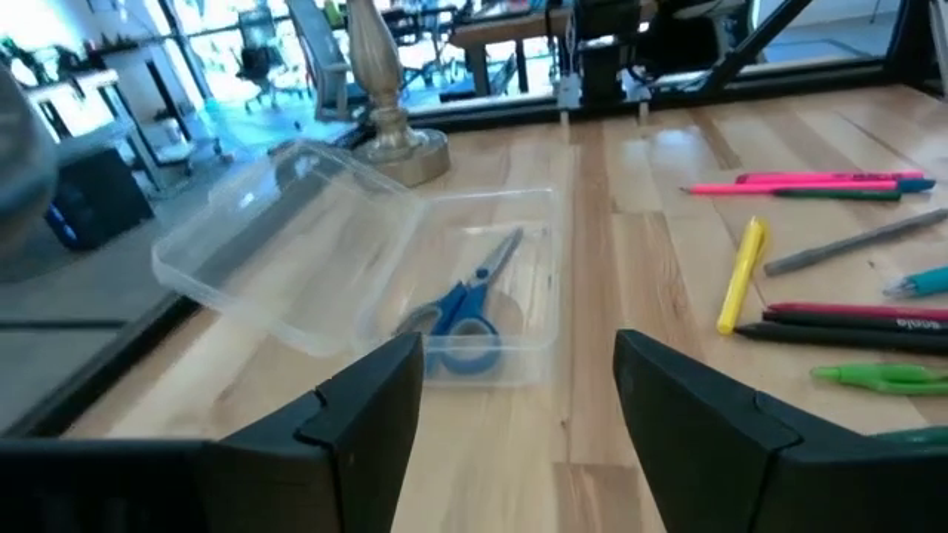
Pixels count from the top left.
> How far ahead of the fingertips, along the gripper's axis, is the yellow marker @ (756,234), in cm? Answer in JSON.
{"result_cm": 24.7}
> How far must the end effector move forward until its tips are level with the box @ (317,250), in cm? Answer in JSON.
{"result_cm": 35.9}
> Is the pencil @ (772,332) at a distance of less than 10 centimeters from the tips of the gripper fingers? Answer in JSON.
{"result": false}
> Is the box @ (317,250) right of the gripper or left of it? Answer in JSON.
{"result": "left"}
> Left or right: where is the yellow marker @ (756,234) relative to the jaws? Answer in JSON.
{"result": "right"}
